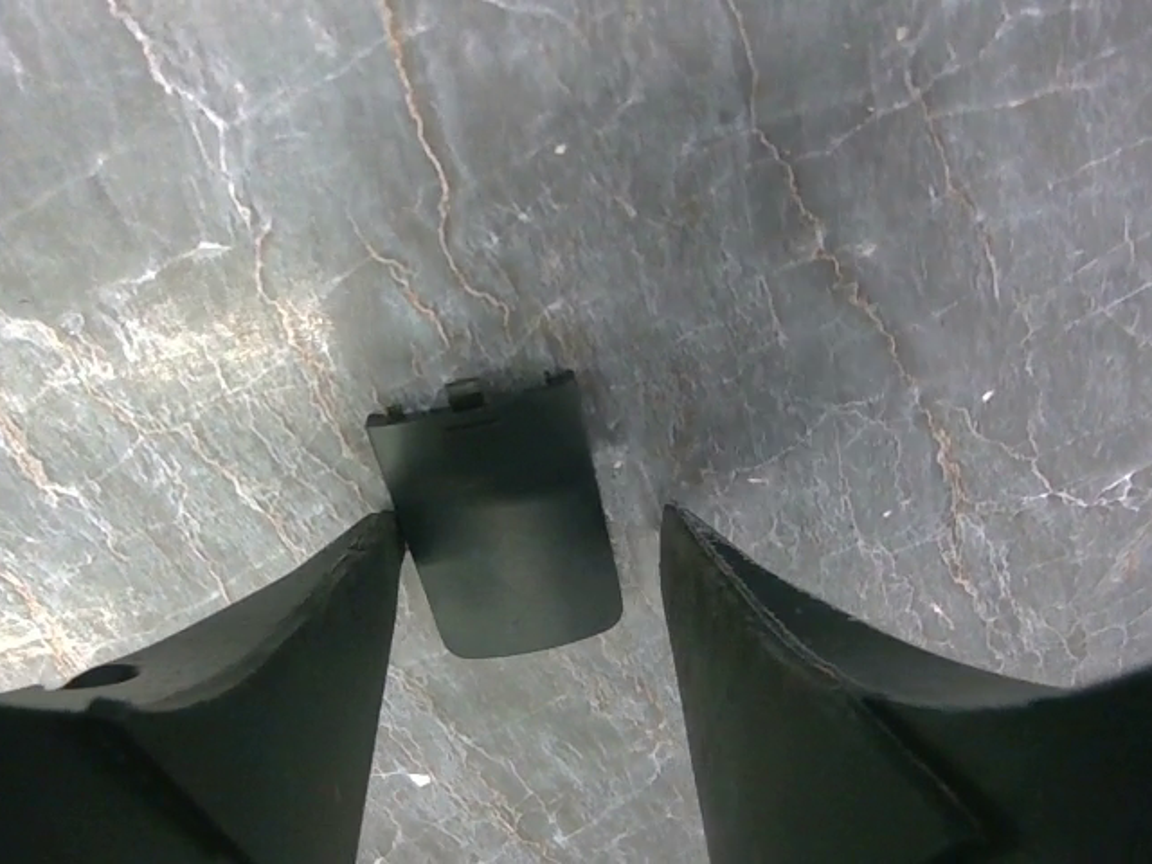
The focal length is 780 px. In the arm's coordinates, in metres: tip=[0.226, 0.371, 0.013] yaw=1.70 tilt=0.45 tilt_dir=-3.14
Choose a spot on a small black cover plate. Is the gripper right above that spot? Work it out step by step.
Small black cover plate: at (495, 508)
Going straight down, the gripper lands at: (527, 523)
Gap right in the image ≈ -0.005 m
Gap up in the image ≈ 0.006 m
Image right, in the arm's axes = (cos(yaw), sin(yaw)) = (cos(1.70), sin(1.70)) = (-0.129, 0.992)
Image up, in the arm's axes = (-sin(yaw), cos(yaw)) = (-0.992, -0.129)
Move = gap right × image right + gap up × image up = -0.005 × (-0.129, 0.992) + 0.006 × (-0.992, -0.129) = (-0.005, -0.006) m
New position = tip + move = (0.226, 0.371) + (-0.005, -0.006) = (0.221, 0.365) m
Distance to move = √((-0.005)² + (-0.006)²) = 0.008 m
Lined up (within 0.02 m)? 0.008 < 0.02, so yes
